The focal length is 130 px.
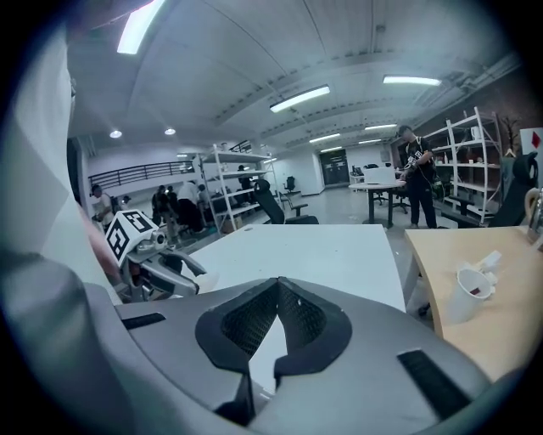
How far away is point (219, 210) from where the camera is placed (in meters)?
2.84

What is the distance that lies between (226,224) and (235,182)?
1.65 m

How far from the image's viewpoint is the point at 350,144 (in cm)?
443.6

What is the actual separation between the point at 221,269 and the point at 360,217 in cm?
288.6

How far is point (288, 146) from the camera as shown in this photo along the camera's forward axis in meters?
4.84

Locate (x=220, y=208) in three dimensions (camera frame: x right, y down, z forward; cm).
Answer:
(-133.3, -18.5, 283.3)

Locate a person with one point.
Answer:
[415, 174]

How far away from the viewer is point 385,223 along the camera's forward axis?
1.90 meters

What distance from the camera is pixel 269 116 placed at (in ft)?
9.64

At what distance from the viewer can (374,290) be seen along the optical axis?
0.20m

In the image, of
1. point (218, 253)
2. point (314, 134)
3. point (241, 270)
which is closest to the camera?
point (241, 270)

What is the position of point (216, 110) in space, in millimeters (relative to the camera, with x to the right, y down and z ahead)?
(-1304, -2284, 2136)

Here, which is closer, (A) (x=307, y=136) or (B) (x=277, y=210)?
(B) (x=277, y=210)

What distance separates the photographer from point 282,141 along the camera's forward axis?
4.82 meters

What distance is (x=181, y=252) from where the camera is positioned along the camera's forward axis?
0.733ft

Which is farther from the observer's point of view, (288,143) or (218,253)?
(288,143)

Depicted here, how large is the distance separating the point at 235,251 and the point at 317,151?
5.47 metres

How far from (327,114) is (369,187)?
110.20 inches
